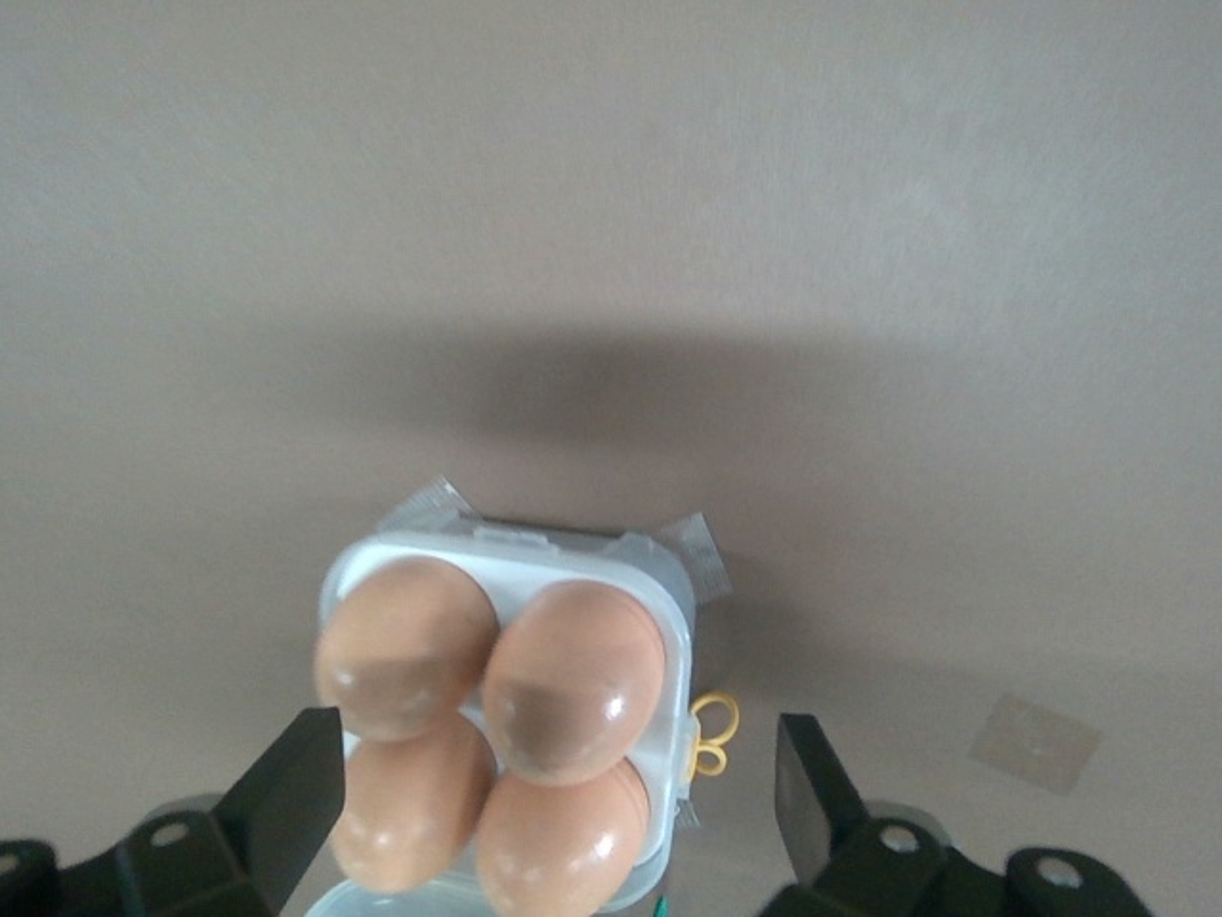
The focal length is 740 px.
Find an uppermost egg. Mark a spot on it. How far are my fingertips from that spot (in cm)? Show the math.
Where the fingertips would meet: at (567, 730), depth ≈ 16.4 cm
Uppermost egg: at (579, 663), depth ≈ 16.9 cm
Forward = object depth - fingertip depth = 16.9 - 16.4 = 0.5 cm
Right of the fingertips ≈ 0.3 cm
Down from the fingertips ≈ -1.3 cm
Distance = √(forward² + right² + down²) = √(0.5² + 0.3² + (-1.3)²) = 1.4 cm
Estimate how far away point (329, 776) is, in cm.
14.2
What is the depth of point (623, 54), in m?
0.191
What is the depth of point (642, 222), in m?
0.199
